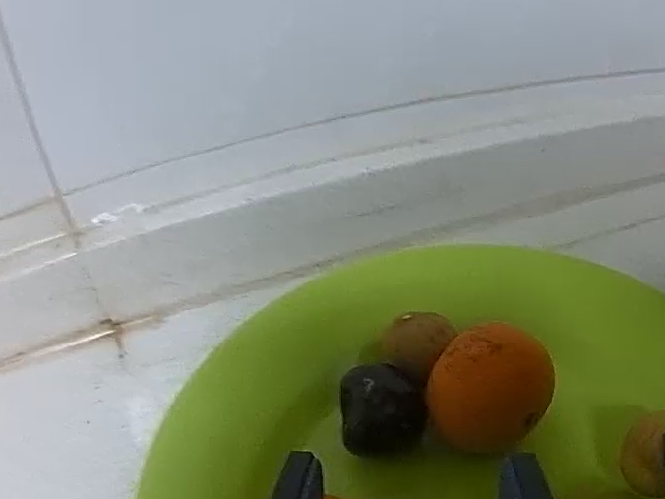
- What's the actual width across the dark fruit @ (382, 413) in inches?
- 1.0 inches
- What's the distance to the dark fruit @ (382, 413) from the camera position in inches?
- 7.1 inches
